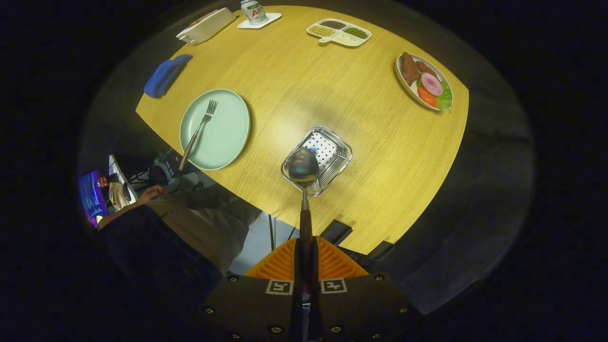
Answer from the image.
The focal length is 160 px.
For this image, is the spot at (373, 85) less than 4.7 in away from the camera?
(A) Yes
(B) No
(B)
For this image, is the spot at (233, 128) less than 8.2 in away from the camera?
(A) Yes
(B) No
(B)
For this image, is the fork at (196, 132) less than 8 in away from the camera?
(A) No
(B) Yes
(A)
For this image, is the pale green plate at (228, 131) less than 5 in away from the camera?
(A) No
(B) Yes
(A)
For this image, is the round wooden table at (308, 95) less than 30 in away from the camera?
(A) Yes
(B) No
(A)
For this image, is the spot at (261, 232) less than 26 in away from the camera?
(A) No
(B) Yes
(A)
